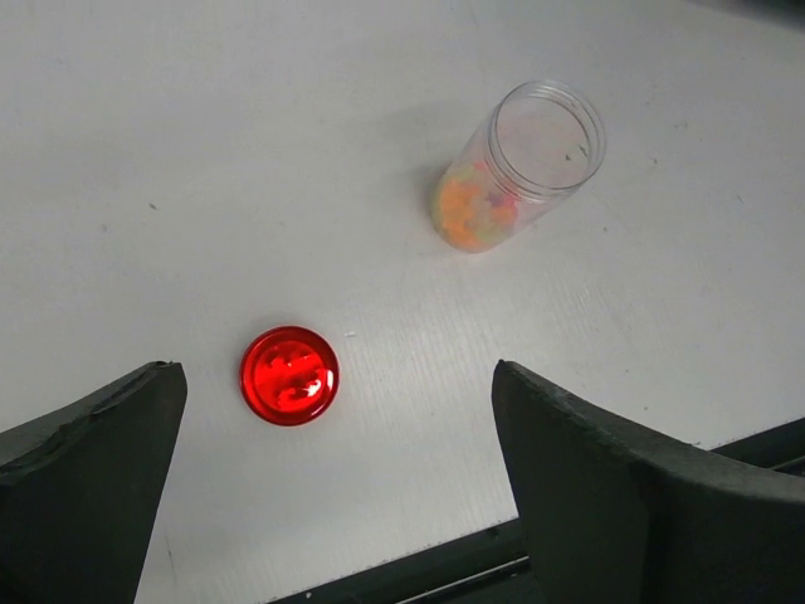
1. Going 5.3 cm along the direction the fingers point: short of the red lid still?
Yes.
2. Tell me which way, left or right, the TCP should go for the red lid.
left
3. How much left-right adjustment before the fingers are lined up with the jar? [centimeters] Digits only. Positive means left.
-10.0
